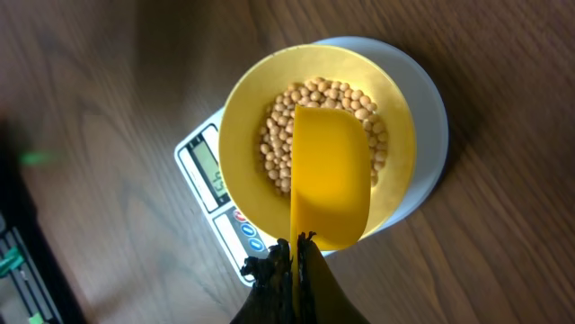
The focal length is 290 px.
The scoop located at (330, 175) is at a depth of 11cm.
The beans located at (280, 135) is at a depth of 20cm.
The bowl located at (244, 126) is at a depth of 20cm.
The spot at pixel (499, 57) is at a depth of 20cm.
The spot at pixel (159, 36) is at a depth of 29cm.
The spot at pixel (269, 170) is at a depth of 21cm.
